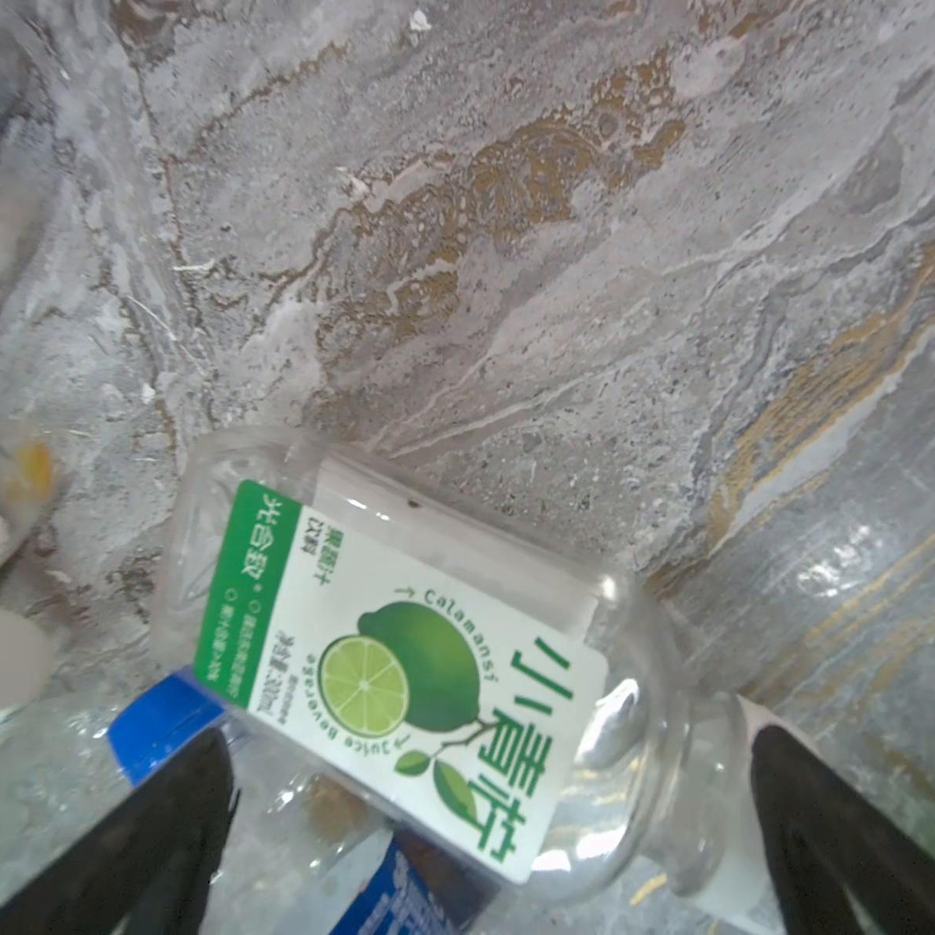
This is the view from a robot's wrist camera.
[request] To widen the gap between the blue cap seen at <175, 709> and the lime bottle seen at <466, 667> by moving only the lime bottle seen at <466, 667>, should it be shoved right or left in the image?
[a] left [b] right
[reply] [b]
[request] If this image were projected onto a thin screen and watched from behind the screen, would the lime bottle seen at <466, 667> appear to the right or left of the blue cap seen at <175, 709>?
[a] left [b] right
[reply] [a]
